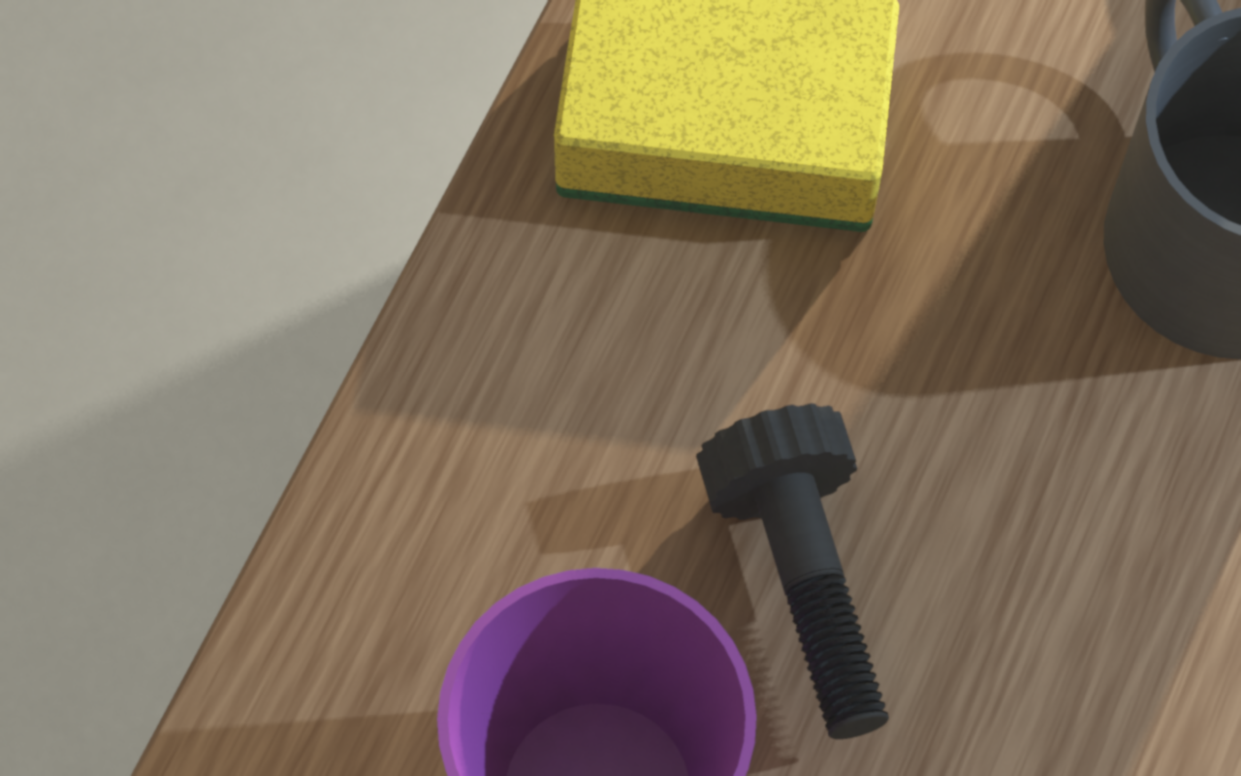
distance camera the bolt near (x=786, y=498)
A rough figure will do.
883 mm.
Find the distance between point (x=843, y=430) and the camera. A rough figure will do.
894 mm.
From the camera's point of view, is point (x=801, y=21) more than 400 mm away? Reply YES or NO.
YES.
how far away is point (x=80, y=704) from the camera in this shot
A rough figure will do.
1798 mm.
